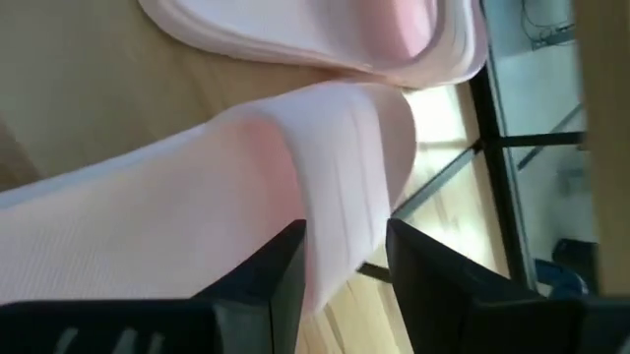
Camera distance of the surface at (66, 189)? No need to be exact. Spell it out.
Twelve centimetres
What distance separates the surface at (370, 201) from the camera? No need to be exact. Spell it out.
Sixteen centimetres
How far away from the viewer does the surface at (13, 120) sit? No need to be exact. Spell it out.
Eleven centimetres
